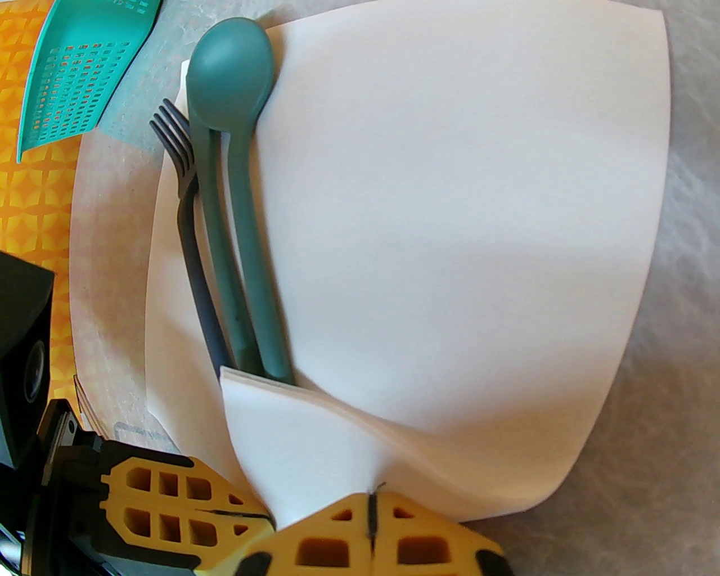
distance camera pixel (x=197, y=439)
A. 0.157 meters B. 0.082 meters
A
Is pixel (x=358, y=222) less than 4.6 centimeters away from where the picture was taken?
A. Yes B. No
B
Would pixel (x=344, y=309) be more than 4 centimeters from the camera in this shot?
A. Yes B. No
A
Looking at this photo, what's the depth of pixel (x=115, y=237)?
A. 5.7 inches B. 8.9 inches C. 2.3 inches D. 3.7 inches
B
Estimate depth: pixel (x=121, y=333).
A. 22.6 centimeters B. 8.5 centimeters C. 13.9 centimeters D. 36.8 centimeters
A
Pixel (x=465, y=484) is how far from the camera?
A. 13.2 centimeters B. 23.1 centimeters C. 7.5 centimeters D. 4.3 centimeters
C
